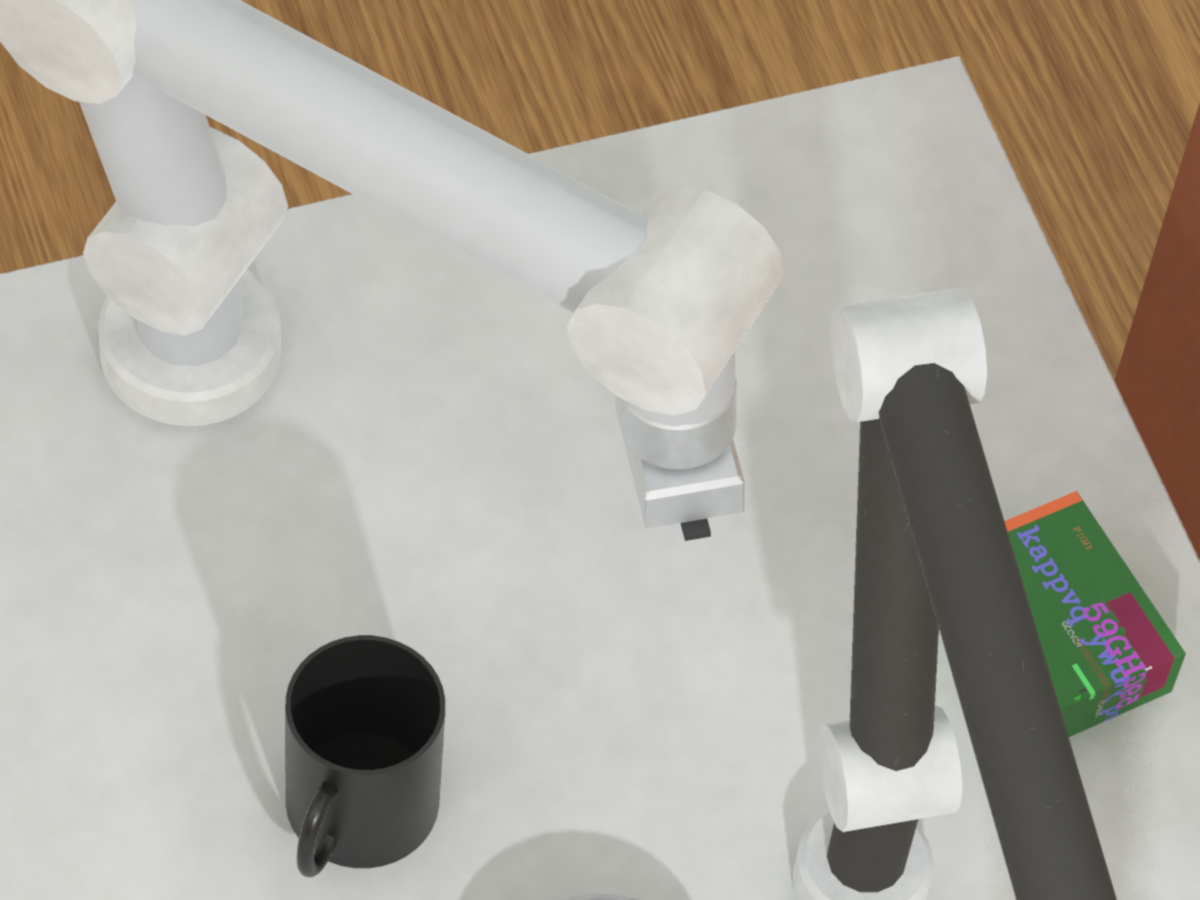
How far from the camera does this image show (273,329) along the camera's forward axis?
97.50 inches

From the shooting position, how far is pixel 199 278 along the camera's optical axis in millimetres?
2348

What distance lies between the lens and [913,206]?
2.604 m

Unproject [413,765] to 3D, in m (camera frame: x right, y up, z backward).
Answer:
(-0.103, -0.175, -2.235)

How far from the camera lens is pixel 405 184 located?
2.193 m

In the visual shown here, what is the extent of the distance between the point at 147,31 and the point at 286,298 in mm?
351

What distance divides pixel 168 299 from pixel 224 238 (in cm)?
5.0

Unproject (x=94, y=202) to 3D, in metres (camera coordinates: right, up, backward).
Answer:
(-0.444, 0.217, -3.544)

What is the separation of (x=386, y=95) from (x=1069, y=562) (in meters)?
0.517

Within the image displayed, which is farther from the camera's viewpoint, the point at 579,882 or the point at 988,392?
the point at 988,392

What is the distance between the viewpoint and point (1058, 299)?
8.434 feet

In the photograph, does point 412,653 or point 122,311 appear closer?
point 412,653

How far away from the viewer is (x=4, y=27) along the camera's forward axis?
88.05 inches

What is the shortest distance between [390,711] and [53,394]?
1.049 feet

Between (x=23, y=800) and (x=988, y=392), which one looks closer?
(x=23, y=800)

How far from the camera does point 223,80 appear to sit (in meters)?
2.207

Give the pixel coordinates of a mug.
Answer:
(362, 728)

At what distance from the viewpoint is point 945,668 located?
2.417 m
